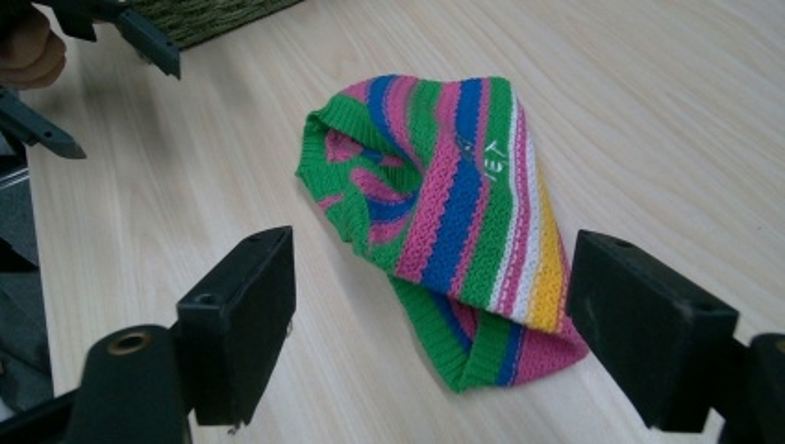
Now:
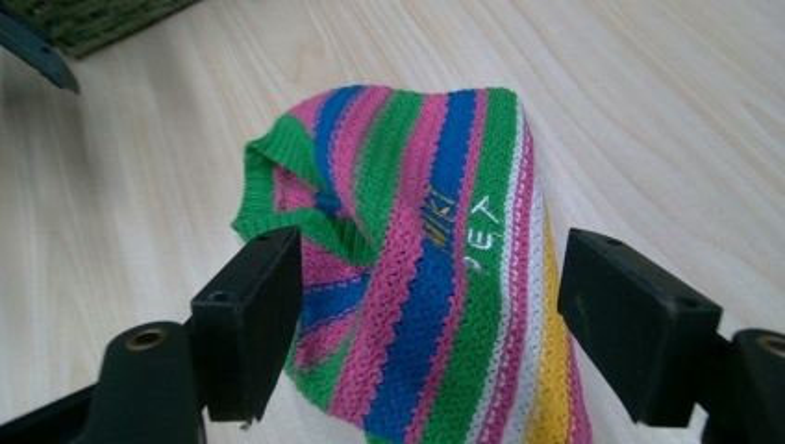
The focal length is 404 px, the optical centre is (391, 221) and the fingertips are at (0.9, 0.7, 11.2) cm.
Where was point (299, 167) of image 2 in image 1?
[351, 128]
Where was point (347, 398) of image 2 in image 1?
[410, 256]
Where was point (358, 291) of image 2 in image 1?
[404, 207]
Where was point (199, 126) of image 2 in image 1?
[257, 111]
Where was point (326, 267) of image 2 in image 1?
[380, 189]
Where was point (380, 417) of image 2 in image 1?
[434, 270]
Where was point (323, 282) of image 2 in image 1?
[380, 197]
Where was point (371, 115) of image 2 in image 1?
[406, 93]
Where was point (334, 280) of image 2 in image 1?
[386, 199]
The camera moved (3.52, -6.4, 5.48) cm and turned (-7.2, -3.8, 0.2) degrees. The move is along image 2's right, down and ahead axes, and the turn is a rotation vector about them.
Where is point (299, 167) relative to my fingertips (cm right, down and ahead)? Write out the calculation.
In image 1: (351, 128)
Lens distortion: small
Without the rotation = (351, 128) rotated by (7.2, 3.8, -0.2) degrees = (377, 73)
Disparity in y = 73 − 167 = -94 px
Pixels from centre = 73 − 221 = -148 px
Depth = (focal length × move down − pixels from centre × move ahead) / disparity = (404 × (-6.4) − (-148) × 5.48) / (-94) = (-2585.6 − (-811.04)) / (-94) = -1774.56 / (-94) = 18.9 cm
Right of the camera = (x − centre x) × depth / focal length = (299 − 391) × 18.9 / 404 = -4.3 cm
Down from the camera = (y − centre y) × depth / focal length = (167 − 221) × 18.9 / 404 = -2.5 cm
Offset = (right, down, depth) − fingertips = (-4.3, -2.5, 18.9) − (0.9, 0.7, 11.2) = (-5.2, -3.2, 7.7) cm
Would the fingertips close on that exact spot? no
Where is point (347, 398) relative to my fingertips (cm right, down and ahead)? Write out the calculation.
In image 1: (410, 256)
Lens distortion: small
Without the rotation = (410, 256) rotated by (7.2, 3.8, -0.2) degrees = (437, 205)
Disparity in y = 205 − 398 = -193 px
Pixels from centre = 205 − 221 = -16 px
Depth = (focal length × move down − pixels from centre × move ahead) / disparity = (404 × (-6.4) − (-16) × 5.48) / (-193) = (-2585.6 − (-87.68)) / (-193) = -2497.92 / (-193) = 12.9 cm
Right of the camera = (x − centre x) × depth / focal length = (347 − 391) × 12.9 / 404 = -1.4 cm
Down from the camera = (y − centre y) × depth / focal length = (398 − 221) × 12.9 / 404 = 5.7 cm
Offset = (right, down, depth) − fingertips = (-1.4, 5.7, 12.9) − (0.9, 0.7, 11.2) = (-2.3, 5.0, 1.7) cm
Would the fingertips close on that exact spot? no
